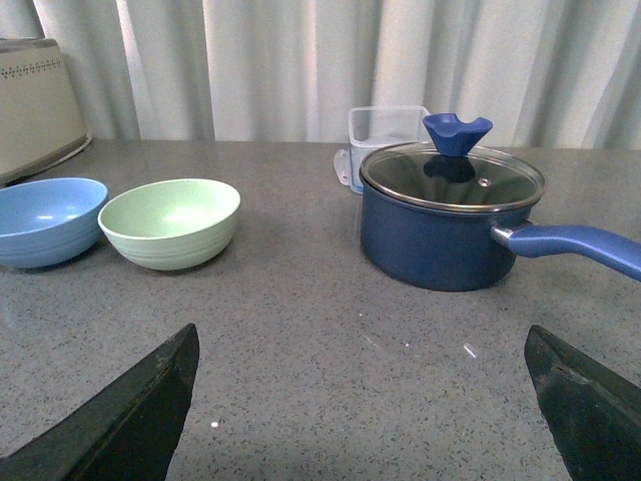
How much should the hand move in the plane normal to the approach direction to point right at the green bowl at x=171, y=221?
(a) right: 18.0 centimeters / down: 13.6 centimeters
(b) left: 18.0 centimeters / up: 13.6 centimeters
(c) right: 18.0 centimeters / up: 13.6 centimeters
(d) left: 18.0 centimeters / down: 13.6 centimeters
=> (d)
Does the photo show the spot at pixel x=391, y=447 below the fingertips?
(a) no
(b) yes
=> (b)
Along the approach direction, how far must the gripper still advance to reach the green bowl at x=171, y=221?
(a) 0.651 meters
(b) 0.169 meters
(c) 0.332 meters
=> (c)
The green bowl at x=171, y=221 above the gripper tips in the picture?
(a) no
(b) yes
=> (b)
